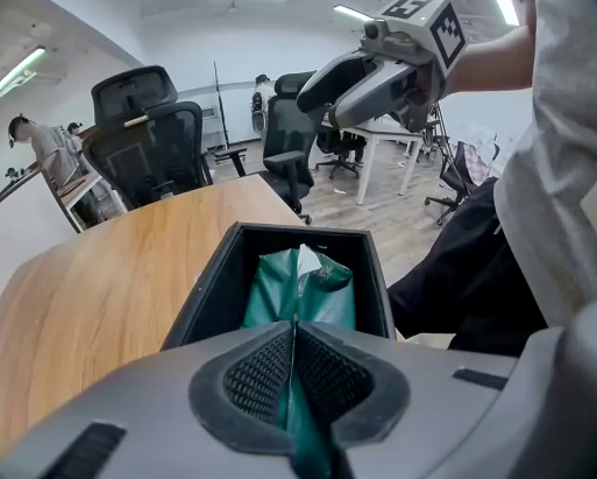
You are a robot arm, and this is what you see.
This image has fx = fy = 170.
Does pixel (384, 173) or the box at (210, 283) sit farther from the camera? pixel (384, 173)
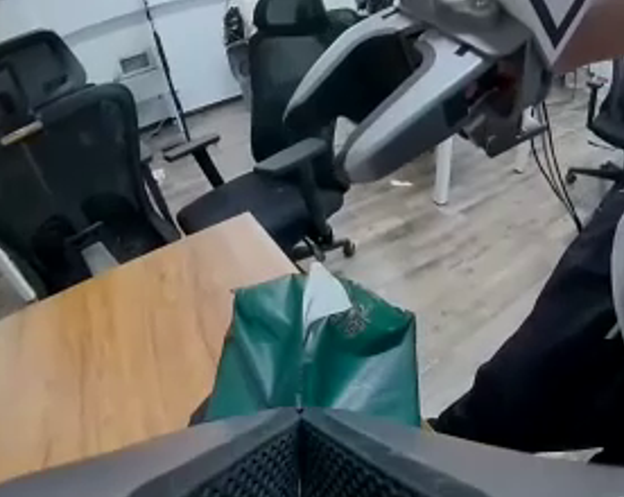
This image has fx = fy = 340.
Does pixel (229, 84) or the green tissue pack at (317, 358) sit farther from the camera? pixel (229, 84)
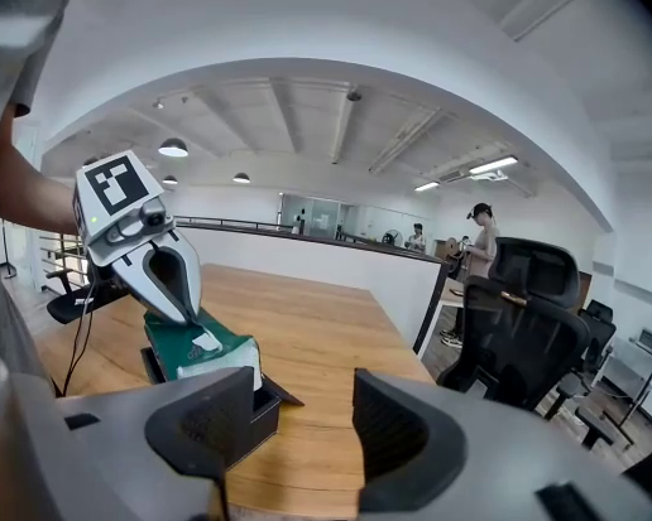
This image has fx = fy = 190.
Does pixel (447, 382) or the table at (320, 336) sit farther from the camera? pixel (447, 382)
